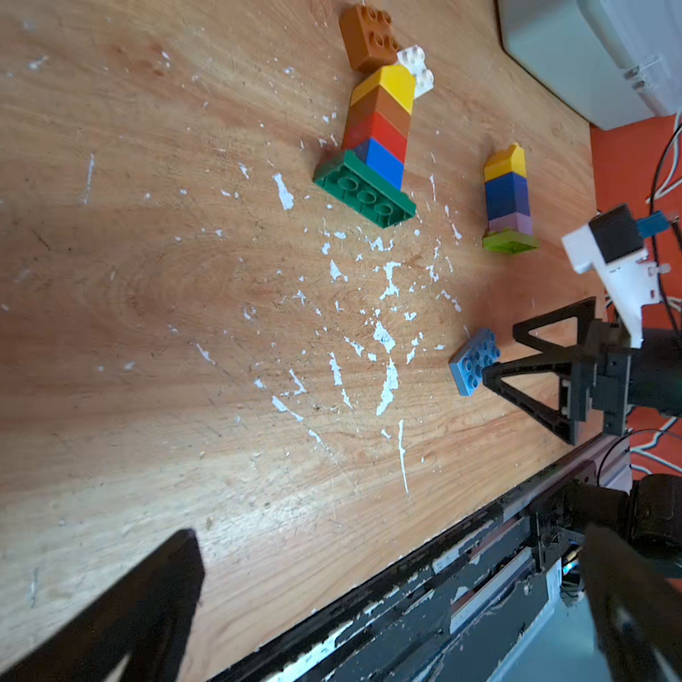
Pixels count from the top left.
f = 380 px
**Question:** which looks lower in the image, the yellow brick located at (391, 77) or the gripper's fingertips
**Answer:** the gripper's fingertips

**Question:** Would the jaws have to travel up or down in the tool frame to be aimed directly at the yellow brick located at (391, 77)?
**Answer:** up

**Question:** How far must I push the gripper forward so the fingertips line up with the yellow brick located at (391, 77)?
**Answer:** 24.0 cm

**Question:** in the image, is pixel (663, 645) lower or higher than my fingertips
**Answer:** lower

